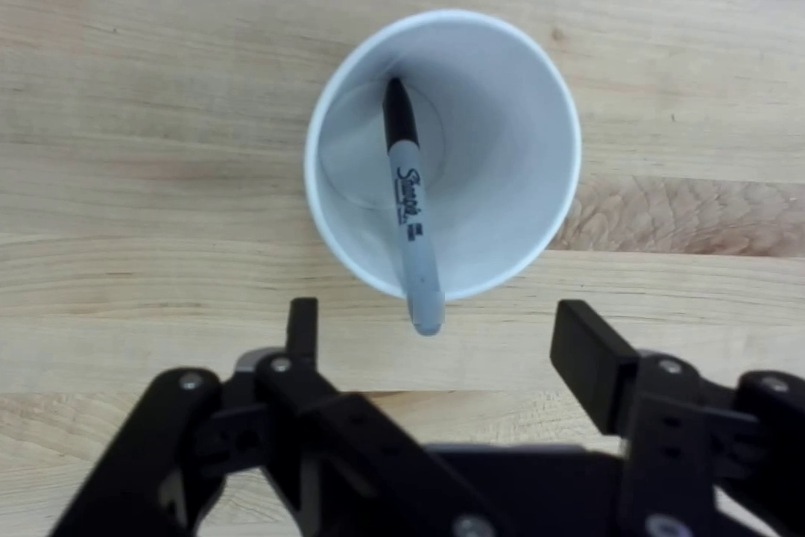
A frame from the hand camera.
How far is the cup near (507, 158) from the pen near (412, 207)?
4.9 centimetres

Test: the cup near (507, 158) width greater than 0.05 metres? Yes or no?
yes

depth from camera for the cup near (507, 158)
21.0 centimetres

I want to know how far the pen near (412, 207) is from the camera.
19.0 centimetres

